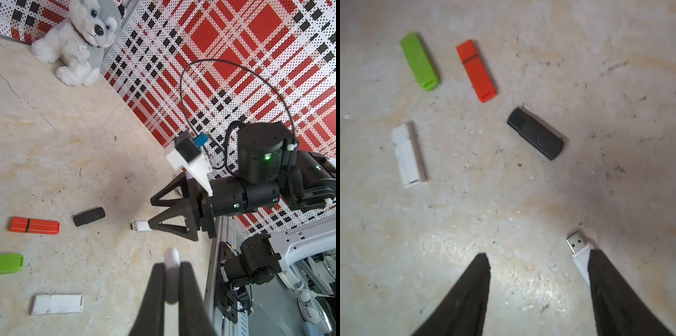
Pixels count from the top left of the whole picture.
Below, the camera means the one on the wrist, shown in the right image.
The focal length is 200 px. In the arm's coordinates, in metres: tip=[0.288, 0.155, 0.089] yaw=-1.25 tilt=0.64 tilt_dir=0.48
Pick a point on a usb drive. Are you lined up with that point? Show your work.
Usb drive: pixel (577, 247)
Where the gripper would land if it went straight down: (548, 235)
Error right in the picture ≈ 0.024 m
Error up in the picture ≈ -0.008 m
Picture right, in the arm's axes = (cos(yaw), sin(yaw)) = (cos(-1.25), sin(-1.25)) = (0.315, -0.949)
Picture up, in the arm's axes = (-sin(yaw), cos(yaw)) = (0.949, 0.315)
Move = error right × picture right + error up × picture up = 0.024 × (0.315, -0.949) + (-0.008) × (0.949, 0.315) = (0.000, -0.025) m
Target = tip + move = (0.288, 0.155) + (0.000, -0.025) = (0.288, 0.130) m
Distance to move = √(0.000² + (-0.025)²) = 0.025 m
Lined up (within 0.02 m)? 0.025 ≥ 0.02, so no
